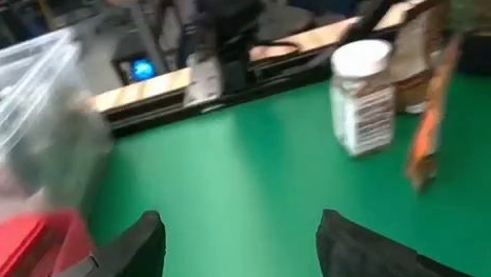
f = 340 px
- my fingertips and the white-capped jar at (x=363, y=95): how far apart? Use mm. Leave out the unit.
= 256
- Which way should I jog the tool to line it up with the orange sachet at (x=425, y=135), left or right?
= right
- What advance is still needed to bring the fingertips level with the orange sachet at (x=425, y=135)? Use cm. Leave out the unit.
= 17.4
